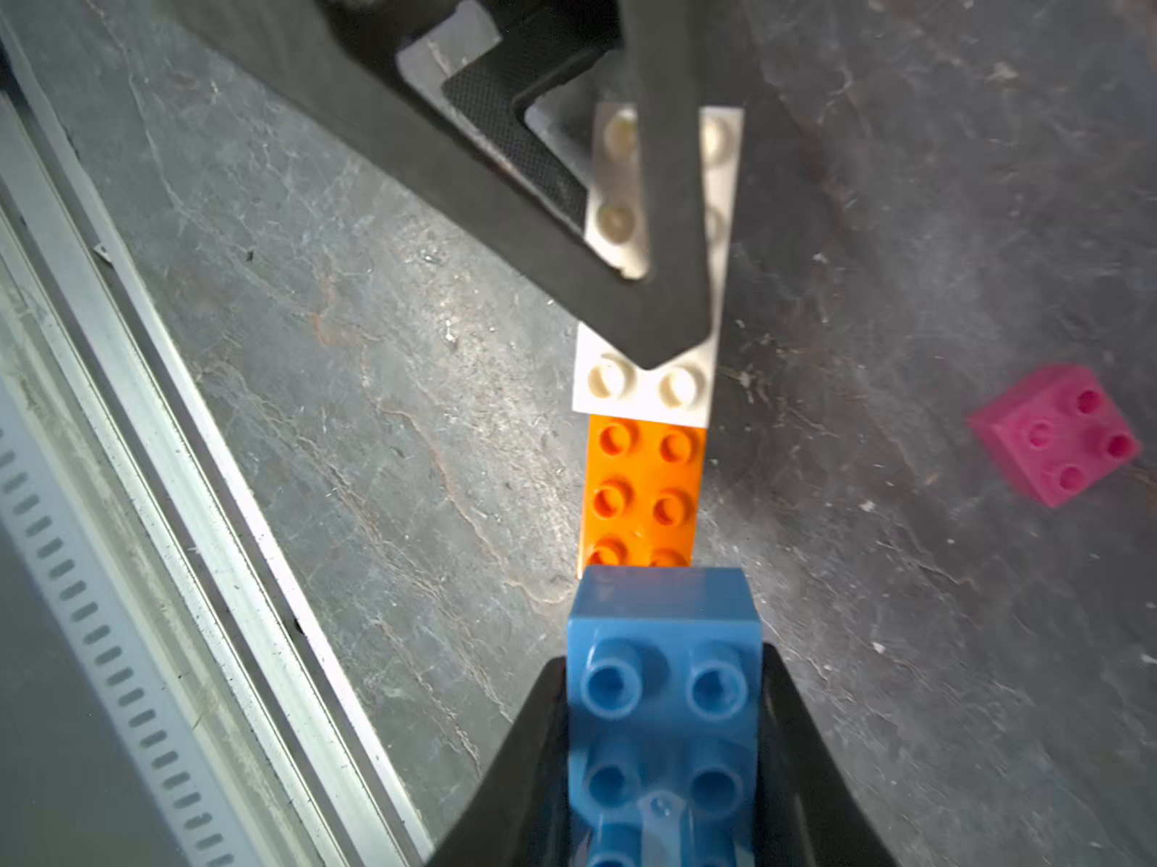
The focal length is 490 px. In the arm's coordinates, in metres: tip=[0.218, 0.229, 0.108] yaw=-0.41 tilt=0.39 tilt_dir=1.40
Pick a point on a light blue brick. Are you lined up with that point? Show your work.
Light blue brick: pixel (665, 637)
Spot straight below the gripper: (652, 696)
Error right in the image ≈ 0.003 m
Error up in the image ≈ 0.020 m
Image right, in the arm's axes = (cos(yaw), sin(yaw)) = (cos(-0.41), sin(-0.41)) = (0.917, -0.399)
Image up, in the arm's axes = (-sin(yaw), cos(yaw)) = (0.399, 0.917)
Move = error right × image right + error up × image up = 0.003 × (0.917, -0.399) + 0.020 × (0.399, 0.917) = (0.011, 0.017) m
Target = tip + move = (0.218, 0.229) + (0.011, 0.017) = (0.229, 0.246) m
Distance to move = √(0.011² + 0.017²) = 0.02025 m
Lined up (within 0.02 m)? 0.02025 ≥ 0.02, so no
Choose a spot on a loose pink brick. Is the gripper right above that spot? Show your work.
Loose pink brick: pixel (1056, 435)
Spot straight below the gripper: (652, 696)
Error right in the image ≈ 0.120 m
Error up in the image ≈ 0.042 m
Image right, in the arm's axes = (cos(yaw), sin(yaw)) = (cos(-0.41), sin(-0.41)) = (0.917, -0.399)
Image up, in the arm's axes = (-sin(yaw), cos(yaw)) = (0.399, 0.917)
Move = error right × image right + error up × image up = 0.120 × (0.917, -0.399) + 0.042 × (0.399, 0.917) = (0.127, -0.009) m
Target = tip + move = (0.218, 0.229) + (0.127, -0.009) = (0.345, 0.220) m
Distance to move = √(0.127² + (-0.009)²) = 0.127 m
Lined up (within 0.02 m)? 0.127 ≥ 0.02, so no
